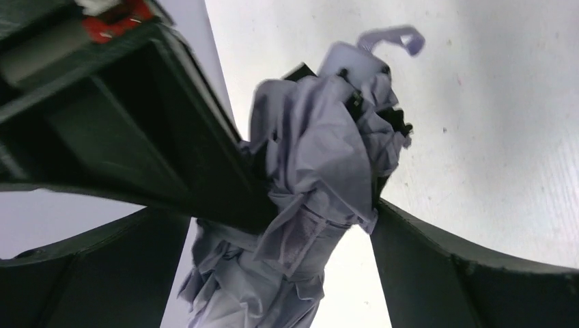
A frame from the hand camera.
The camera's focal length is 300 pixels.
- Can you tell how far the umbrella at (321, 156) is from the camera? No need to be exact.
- About 0.10 metres.
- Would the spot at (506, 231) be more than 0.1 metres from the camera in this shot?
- Yes.
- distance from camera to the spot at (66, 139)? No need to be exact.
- About 0.10 metres.
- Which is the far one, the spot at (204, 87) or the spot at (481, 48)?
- The spot at (481, 48).
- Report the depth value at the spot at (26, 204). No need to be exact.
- About 0.48 metres.
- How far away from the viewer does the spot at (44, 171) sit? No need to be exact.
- About 0.09 metres.
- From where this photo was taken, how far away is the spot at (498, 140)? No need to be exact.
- About 0.30 metres.
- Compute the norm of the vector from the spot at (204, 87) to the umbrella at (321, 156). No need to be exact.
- About 0.05 metres.
